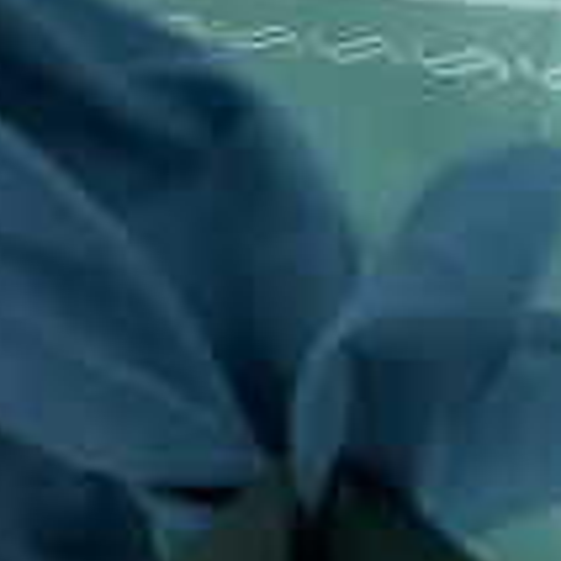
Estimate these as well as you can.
depth to pixel 521,198 ... 37.1 cm
estimated depth of pixel 336,134 ... 39.6 cm
larger camera distance pixel 558,553 or pixel 383,494 ... pixel 558,553
spatial distance pixel 558,553 to pixel 336,134 ... 14.9 cm
